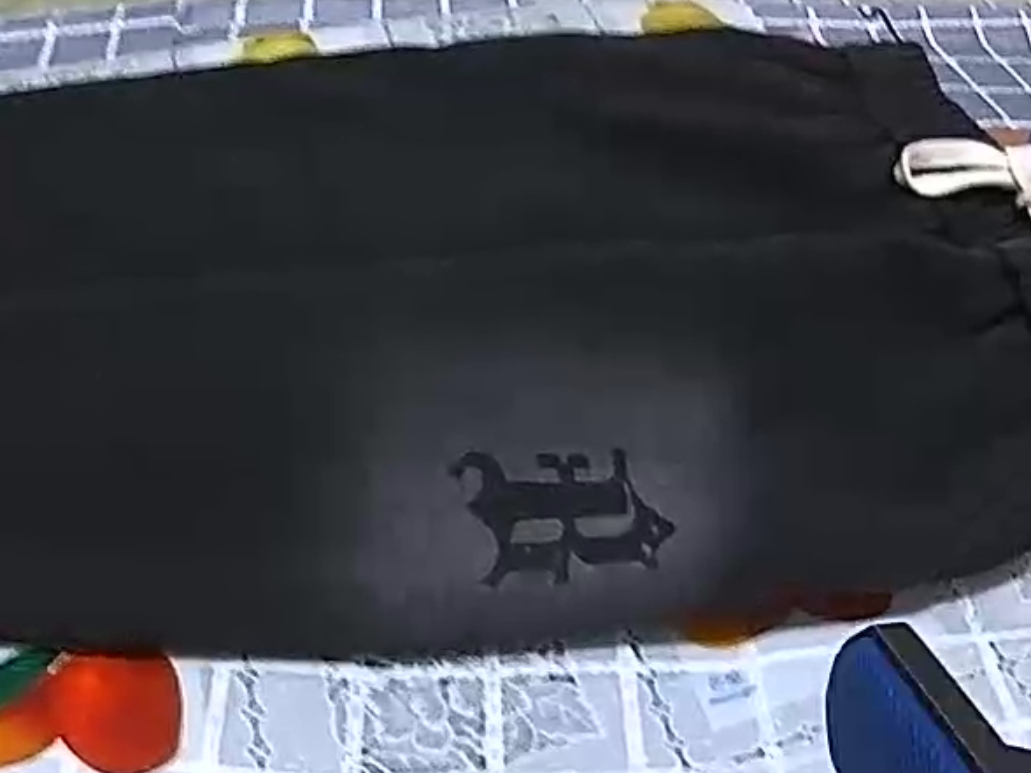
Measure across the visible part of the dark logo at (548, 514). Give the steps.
True span ~ 6.1 cm
Opposite edges: (476, 520), (654, 506)
Span in pixels = sqrt((654 - 476)**2 + (520 - 506)**2) = 179 px
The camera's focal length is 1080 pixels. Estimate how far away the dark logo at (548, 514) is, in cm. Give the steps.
Depth = focal length * true span / span in pixels = 1080 * 6.1 / 179 = 36.8 cm
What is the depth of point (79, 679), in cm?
32.7
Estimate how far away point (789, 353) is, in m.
0.389
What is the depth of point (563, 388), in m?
0.385
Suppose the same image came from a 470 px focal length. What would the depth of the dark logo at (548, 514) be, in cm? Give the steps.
Depth = focal length * true span / span in pixels = 470 * 6.1 / 179 = 16.0 cm
